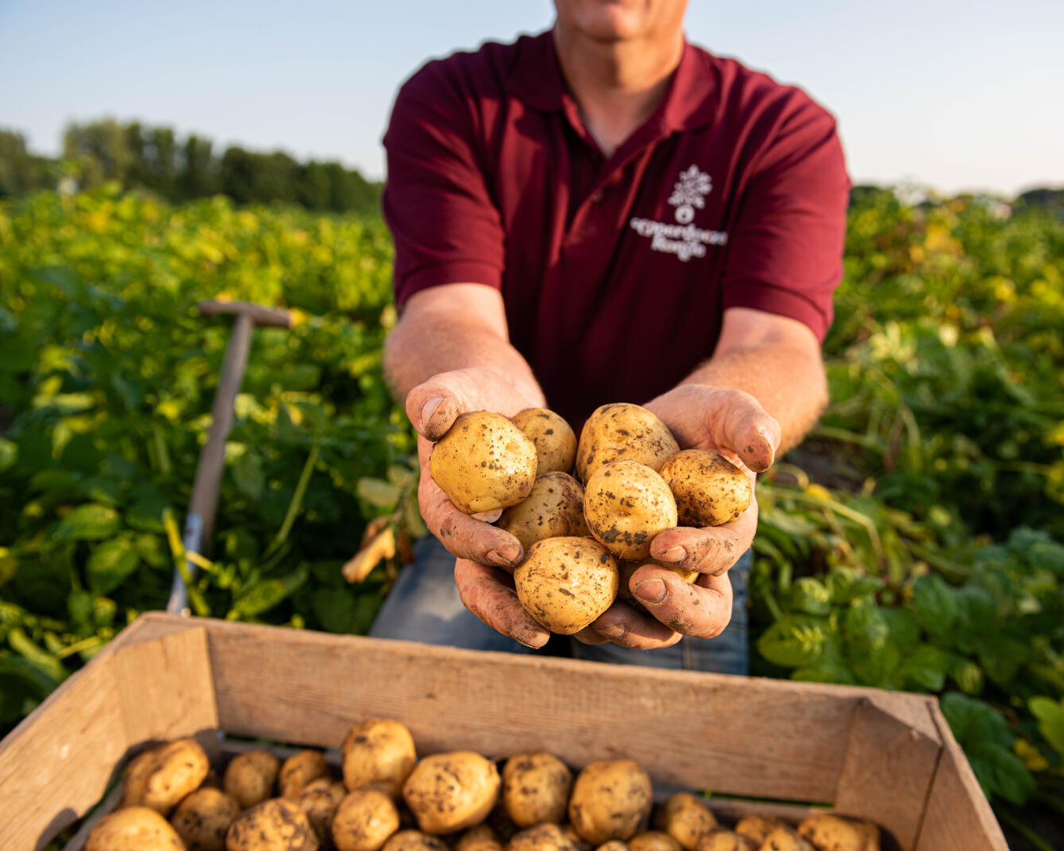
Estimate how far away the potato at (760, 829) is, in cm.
58.7
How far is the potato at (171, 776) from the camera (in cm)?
58.6
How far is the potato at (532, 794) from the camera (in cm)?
59.6
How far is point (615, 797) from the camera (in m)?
0.583
